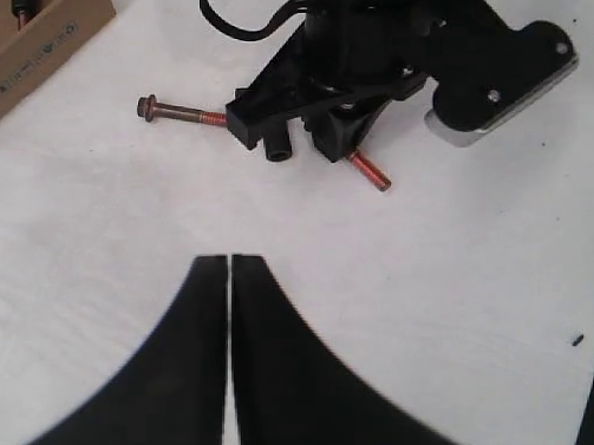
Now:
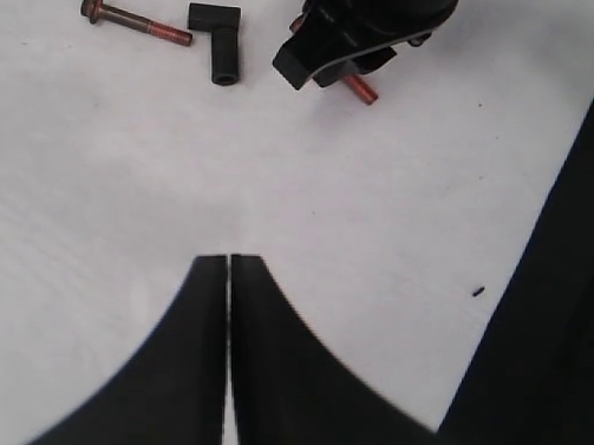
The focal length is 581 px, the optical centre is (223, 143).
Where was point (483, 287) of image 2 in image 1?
[582, 335]
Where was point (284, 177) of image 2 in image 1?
[352, 244]
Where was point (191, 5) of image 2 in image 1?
[238, 90]
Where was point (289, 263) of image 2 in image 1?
[372, 333]
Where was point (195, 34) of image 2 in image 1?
hidden
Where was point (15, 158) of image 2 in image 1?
[94, 259]
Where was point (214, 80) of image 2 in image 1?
[269, 158]
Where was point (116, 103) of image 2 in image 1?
[179, 193]
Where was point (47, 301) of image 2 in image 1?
hidden
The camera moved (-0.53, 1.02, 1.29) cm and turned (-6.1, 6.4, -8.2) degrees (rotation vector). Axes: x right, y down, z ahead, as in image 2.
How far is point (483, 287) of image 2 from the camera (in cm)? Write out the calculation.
Same point in image 1: (582, 335)
Lens distortion: small
With the camera's turn undone = (582, 335) rotated by (6.1, -6.4, 8.2) degrees = (465, 300)
Disparity in x = 465 - 483 = -18 px
Pixels from centre = 465 - 223 = 242 px
Depth = (focal length · move right - pixels from centre · move ahead) / disparity = (581 · (-0.53) - 242 · 1.29) / (-18) = (-307.93 - 312.18) / (-18) = -620.11 / (-18) = 34.5 cm
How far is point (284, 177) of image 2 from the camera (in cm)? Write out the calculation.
Same point in image 1: (352, 244)
Lens distortion: small
With the camera's turn undone = (352, 244) rotated by (6.1, -6.4, 8.2) degrees = (273, 192)
Disparity in y = 192 - 177 = 15 px
Pixels from centre = 192 - 143 = 49 px
Depth = (focal length · move down - pixels from centre · move ahead) / disparity = (581 · 1.02 - 49 · 1.29) / 15 = (592.62 - 63.21) / 15 = 529.41 / 15 = 35.3 cm
